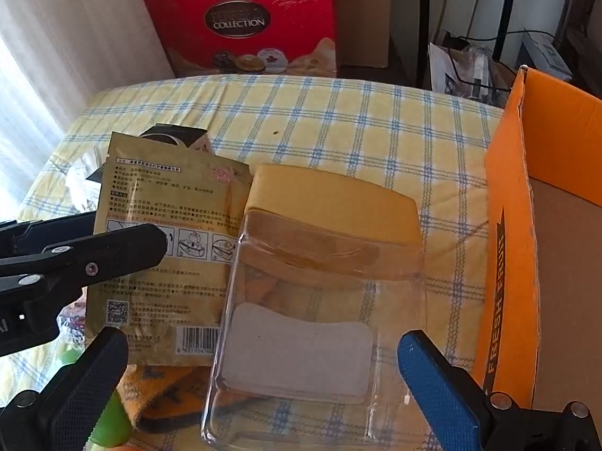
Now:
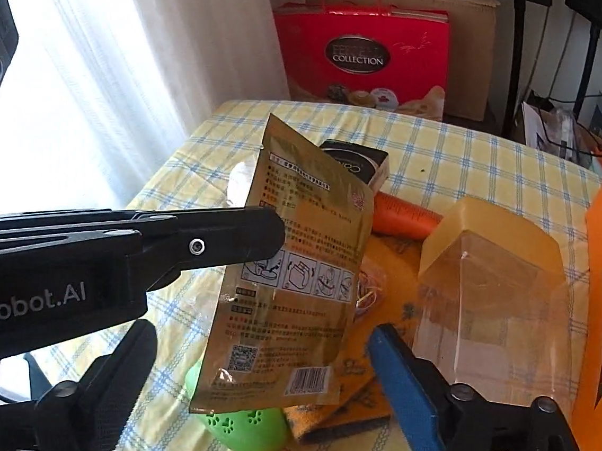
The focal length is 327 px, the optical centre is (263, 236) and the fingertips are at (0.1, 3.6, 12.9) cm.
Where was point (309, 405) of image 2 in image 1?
[136, 393]
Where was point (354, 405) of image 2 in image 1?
[187, 395]
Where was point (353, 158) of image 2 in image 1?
[171, 141]
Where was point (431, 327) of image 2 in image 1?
[263, 312]
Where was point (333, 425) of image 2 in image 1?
[170, 415]
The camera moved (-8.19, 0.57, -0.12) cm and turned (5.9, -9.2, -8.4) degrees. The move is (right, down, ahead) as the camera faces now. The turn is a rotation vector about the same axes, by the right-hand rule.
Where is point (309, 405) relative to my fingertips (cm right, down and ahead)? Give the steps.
Match in image 1: (136, 393)
Lens distortion: too large to triangulate
Depth: about 15.2 cm
Right of the camera: about 2.4 cm
Down from the camera: about 8.8 cm
From the fingertips = (right, down, depth) - fingertips = (2.4, 8.8, 15.2) - (0.1, 3.6, 12.9) = (2.3, 5.2, 2.3) cm
Is that point where the fingertips would close? no
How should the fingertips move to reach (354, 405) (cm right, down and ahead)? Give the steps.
Match in image 1: (187, 395)
Lens distortion: too large to triangulate
Depth: about 16.1 cm
Right of the camera: about 5.2 cm
Down from the camera: about 9.5 cm
From the fingertips = (right, down, depth) - fingertips = (5.2, 9.5, 16.1) - (0.1, 3.6, 12.9) = (5.1, 5.9, 3.2) cm
Is that point where the fingertips would close? no
